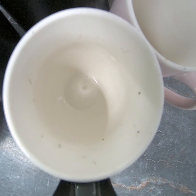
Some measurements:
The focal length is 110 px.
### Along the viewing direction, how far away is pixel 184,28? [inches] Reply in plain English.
The distance between the lens and pixel 184,28 is 3.8 inches.

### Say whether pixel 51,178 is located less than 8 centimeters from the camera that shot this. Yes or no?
no

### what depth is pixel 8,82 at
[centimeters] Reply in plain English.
In this image, the depth of pixel 8,82 is roughly 4.7 centimeters.

